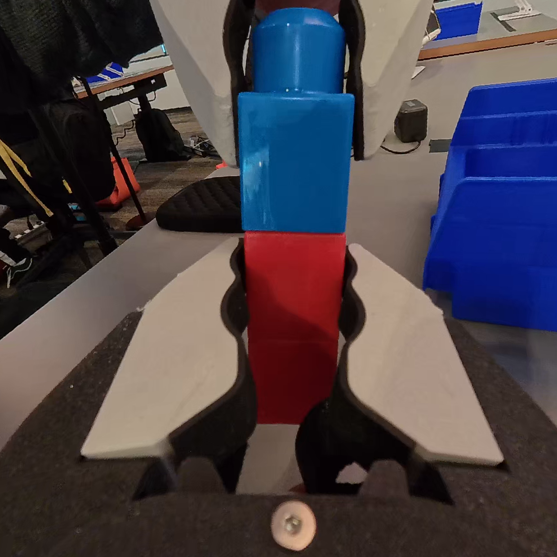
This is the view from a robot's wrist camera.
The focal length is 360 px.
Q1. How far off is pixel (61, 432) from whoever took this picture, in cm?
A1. 6.6 centimeters

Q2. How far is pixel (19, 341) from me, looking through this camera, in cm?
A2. 31.1 centimeters

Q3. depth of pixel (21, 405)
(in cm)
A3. 25.1 centimeters

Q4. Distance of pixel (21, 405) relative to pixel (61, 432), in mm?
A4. 236 millimeters

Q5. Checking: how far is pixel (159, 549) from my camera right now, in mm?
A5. 47 millimeters

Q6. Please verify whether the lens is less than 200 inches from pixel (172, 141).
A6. yes

